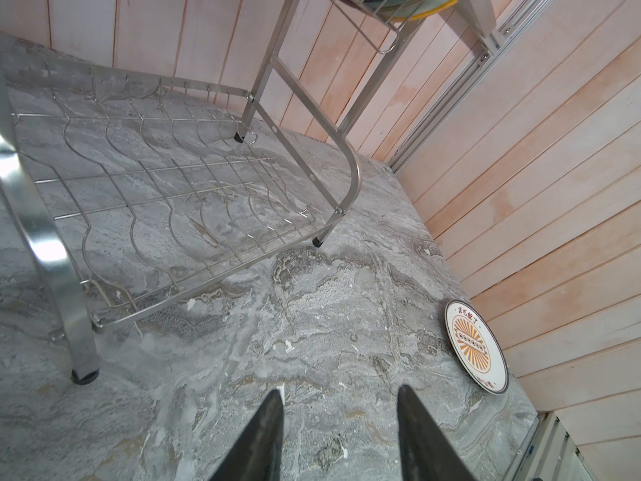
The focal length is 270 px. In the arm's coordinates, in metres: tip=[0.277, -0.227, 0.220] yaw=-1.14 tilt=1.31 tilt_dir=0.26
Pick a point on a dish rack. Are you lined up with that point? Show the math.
Dish rack: at (148, 201)
Where the gripper would land, going straight down: (202, 475)
Error right in the picture ≈ -0.143 m
Error up in the picture ≈ 0.226 m
Picture right, in the arm's axes = (cos(yaw), sin(yaw)) = (cos(-1.14), sin(-1.14)) = (0.418, -0.909)
Picture up, in the arm's axes = (-sin(yaw), cos(yaw)) = (0.909, 0.418)
Move = error right × picture right + error up × picture up = -0.143 × (0.418, -0.909) + 0.226 × (0.909, 0.418) = (0.146, 0.224) m
New position = tip + move = (0.277, -0.227) + (0.146, 0.224) = (0.423, -0.003) m
Distance to move = √(0.146² + 0.224²) = 0.267 m
Lined up (within 0.02 m)? 0.267 ≥ 0.02, so no
